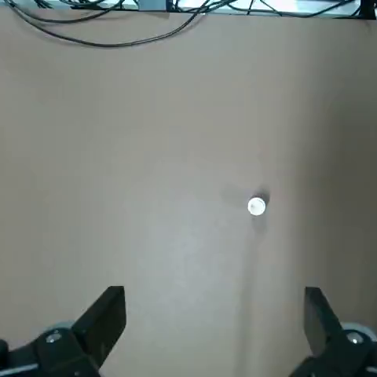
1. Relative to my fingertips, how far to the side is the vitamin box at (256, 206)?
Approximately 4.5 centimetres to the right.
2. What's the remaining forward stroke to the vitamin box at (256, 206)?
41.7 centimetres from the fingertips.
